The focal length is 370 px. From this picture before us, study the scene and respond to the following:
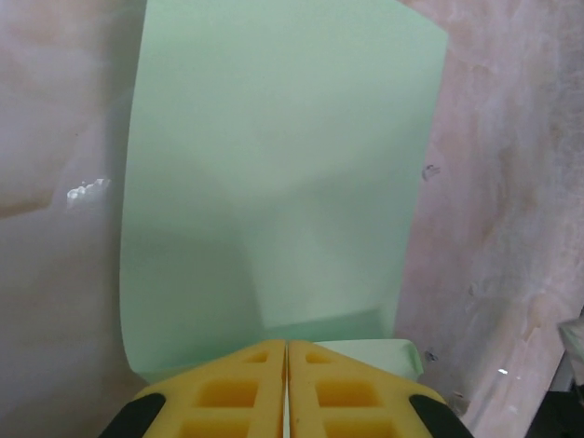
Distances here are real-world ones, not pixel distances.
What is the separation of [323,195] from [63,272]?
0.244ft

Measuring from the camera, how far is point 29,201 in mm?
67

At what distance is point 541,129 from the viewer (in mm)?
245

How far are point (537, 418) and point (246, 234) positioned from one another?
116 millimetres

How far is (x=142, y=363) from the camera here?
82 mm

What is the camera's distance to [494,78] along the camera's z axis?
0.638 ft

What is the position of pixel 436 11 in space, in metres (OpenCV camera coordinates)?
(0.061, -0.088, 0.156)

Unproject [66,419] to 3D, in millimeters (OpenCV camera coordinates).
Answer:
(-46, 41, 72)

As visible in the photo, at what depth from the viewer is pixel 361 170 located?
5.06 inches

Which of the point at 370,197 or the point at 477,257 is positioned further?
the point at 477,257

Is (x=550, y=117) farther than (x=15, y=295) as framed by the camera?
Yes

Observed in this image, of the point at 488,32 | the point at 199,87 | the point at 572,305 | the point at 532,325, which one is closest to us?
the point at 199,87

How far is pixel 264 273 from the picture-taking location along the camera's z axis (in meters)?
0.10

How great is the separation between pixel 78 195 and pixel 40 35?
0.099 feet

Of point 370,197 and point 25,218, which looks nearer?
point 25,218

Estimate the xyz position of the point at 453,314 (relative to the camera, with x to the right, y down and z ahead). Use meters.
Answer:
(0.077, 0.046, 0.175)

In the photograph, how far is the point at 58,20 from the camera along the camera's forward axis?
0.226 ft

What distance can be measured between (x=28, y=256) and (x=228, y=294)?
0.150 ft

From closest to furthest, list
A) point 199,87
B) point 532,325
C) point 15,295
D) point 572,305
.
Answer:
point 15,295
point 199,87
point 532,325
point 572,305

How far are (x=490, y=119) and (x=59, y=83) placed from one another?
19.6 centimetres

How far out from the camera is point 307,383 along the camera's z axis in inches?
2.66

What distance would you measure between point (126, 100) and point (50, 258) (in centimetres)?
3.6

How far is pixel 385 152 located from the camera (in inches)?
5.37
